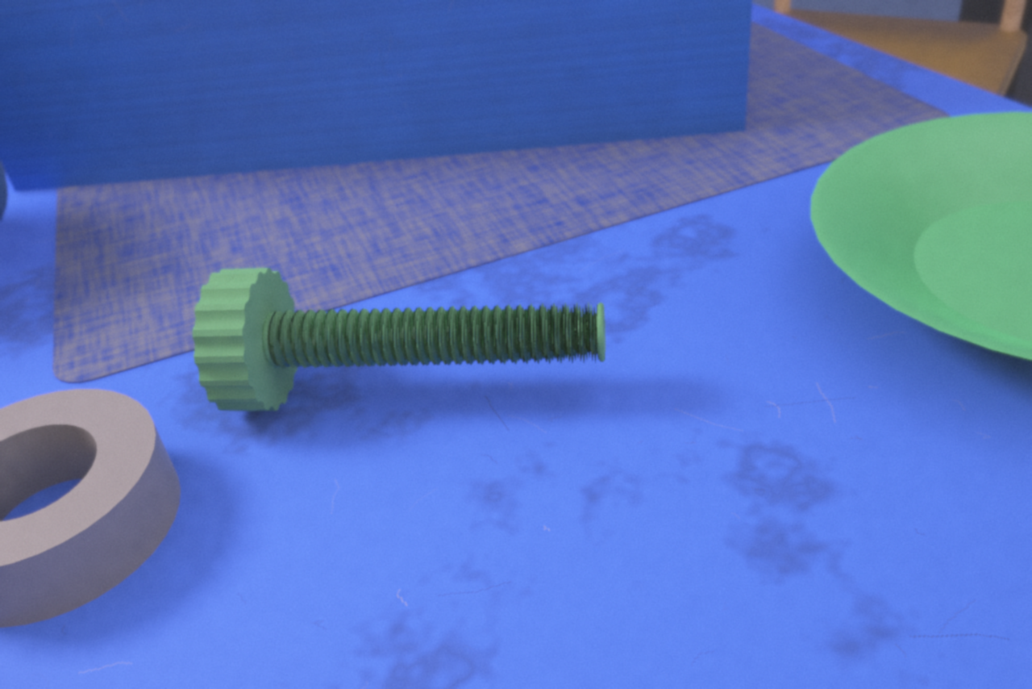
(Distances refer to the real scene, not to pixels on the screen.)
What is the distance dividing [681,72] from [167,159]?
207mm

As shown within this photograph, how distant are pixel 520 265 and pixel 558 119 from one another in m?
0.087

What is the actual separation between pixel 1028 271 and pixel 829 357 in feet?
0.224

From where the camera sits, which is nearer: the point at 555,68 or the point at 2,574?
the point at 2,574

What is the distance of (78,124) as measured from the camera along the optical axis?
36.5 centimetres

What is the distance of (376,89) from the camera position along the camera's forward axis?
0.354m

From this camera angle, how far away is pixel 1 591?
0.644 feet

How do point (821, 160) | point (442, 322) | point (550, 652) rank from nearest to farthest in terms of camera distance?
point (550, 652)
point (442, 322)
point (821, 160)

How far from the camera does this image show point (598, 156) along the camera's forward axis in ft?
1.171

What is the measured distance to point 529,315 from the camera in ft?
0.764

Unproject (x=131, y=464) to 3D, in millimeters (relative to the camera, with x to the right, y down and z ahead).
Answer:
(-89, 28, 214)

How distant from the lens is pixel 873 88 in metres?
0.382

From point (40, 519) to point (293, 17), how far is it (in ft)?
0.689

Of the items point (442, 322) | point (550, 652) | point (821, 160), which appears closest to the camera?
point (550, 652)

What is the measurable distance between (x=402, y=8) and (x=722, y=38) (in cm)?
11.8

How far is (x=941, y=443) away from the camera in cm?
22.0

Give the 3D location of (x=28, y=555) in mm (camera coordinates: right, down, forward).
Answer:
(-102, 44, 194)

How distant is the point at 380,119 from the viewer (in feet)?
1.186

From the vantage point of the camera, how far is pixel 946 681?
171 millimetres

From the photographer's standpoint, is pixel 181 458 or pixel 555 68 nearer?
pixel 181 458

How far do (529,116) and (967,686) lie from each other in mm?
255

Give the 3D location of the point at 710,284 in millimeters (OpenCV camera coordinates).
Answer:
(59, -18, 282)
